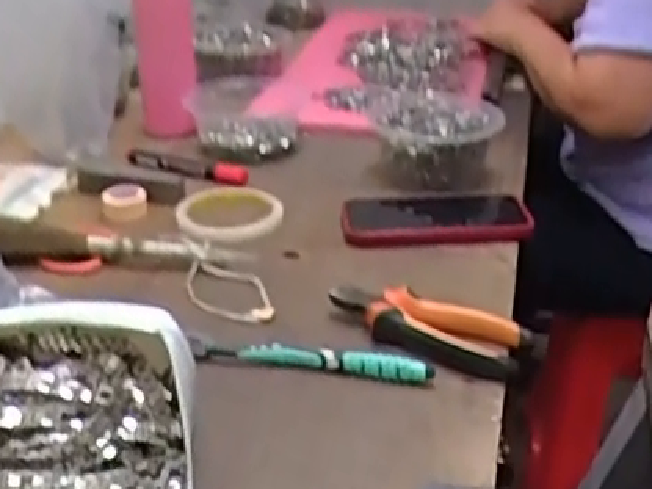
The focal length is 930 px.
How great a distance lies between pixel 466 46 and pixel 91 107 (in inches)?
24.74

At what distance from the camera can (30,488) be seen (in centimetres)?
48.1

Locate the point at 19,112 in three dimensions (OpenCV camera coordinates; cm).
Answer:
(-32.5, -14.0, 99.4)

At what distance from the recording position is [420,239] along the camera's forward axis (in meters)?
0.812

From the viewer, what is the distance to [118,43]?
0.988 metres

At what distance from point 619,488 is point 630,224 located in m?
0.495

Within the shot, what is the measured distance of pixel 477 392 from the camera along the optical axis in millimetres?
611

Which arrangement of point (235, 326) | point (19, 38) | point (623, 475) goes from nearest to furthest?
1. point (235, 326)
2. point (623, 475)
3. point (19, 38)

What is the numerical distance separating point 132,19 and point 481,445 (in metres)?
0.633

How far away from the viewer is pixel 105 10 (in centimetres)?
96.9

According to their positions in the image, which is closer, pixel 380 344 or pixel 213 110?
pixel 380 344

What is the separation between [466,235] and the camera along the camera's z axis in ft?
2.668

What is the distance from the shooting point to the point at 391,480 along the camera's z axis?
53.8 cm

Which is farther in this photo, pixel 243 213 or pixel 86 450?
pixel 243 213

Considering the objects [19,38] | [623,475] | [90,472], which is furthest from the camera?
[19,38]

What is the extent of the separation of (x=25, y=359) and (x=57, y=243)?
0.256 m

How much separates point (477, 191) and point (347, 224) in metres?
0.178

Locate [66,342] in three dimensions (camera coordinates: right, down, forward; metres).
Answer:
(-0.152, 0.057, 0.549)

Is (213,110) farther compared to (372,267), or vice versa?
(213,110)

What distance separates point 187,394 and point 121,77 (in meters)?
0.582

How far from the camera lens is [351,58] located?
1.261 metres

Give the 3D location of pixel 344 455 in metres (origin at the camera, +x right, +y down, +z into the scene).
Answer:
(0.011, 0.127, 0.556)

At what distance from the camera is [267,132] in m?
0.954
